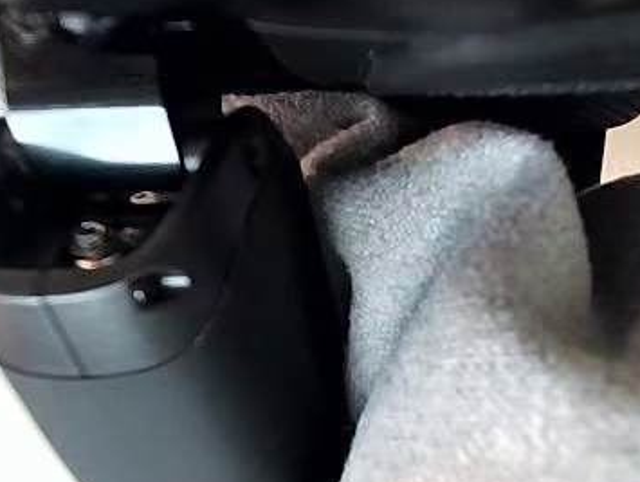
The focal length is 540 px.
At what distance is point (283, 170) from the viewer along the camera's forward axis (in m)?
0.065

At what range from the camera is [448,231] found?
65 mm

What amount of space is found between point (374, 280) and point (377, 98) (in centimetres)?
2.5

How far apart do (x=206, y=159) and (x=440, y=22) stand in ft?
0.085

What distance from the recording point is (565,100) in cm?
7.1

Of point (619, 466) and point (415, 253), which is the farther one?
point (415, 253)

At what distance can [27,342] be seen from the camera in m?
0.056

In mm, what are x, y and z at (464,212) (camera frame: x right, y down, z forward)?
(17, -4, 64)

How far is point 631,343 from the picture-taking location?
0.055 m

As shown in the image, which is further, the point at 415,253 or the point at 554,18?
the point at 415,253

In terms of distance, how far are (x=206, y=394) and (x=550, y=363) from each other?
3.7cm

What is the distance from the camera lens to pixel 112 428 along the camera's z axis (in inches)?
2.43

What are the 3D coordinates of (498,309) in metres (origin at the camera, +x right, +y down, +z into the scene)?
(0.020, 0.008, 0.058)

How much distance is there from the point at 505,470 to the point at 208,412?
0.105 ft

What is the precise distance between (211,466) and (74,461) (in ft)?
0.052

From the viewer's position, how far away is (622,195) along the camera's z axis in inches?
2.91

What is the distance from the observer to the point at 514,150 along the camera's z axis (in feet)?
0.205

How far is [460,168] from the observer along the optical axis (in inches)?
2.53

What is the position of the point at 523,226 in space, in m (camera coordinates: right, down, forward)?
(0.024, -0.002, 0.061)

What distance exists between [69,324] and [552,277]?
5.0cm
